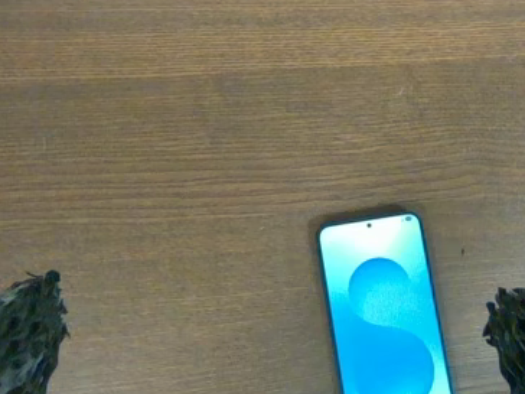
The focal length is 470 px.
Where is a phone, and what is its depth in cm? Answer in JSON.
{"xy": [387, 329], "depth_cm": 31.9}
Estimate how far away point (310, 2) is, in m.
0.362
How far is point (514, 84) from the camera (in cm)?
36.6
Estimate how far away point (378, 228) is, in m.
0.329
